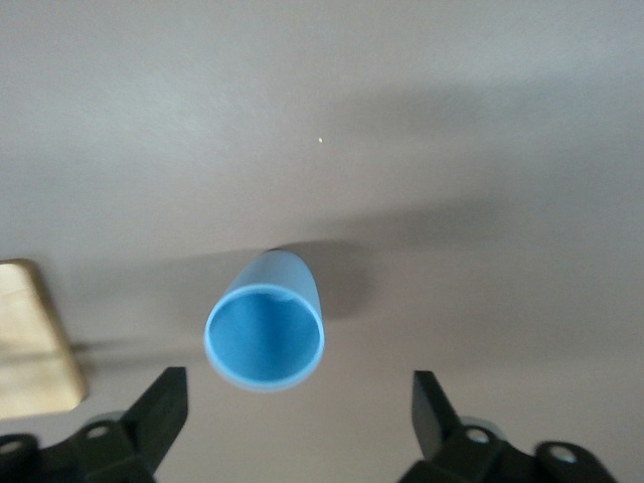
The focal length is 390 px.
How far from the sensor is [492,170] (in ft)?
1.065

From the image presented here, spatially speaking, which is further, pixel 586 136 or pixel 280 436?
pixel 280 436

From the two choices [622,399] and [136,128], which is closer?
[136,128]

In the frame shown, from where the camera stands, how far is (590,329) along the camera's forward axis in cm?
37.5

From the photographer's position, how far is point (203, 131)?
1.023ft

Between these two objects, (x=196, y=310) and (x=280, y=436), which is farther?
(x=280, y=436)

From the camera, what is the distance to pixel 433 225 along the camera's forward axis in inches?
13.36

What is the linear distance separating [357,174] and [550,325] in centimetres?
23.9

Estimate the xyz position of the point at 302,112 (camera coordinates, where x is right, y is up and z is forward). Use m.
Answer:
(-0.018, 0.106, 0.308)

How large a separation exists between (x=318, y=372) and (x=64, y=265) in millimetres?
255

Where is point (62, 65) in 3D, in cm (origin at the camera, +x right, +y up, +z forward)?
(-20.0, 13.7, 29.5)

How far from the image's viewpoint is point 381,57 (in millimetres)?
296

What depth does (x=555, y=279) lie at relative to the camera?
357mm

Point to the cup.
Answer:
(265, 332)

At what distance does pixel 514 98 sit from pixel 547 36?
1.87 inches

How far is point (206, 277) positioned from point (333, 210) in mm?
130

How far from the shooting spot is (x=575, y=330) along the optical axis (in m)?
0.376

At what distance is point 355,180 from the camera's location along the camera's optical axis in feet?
1.070
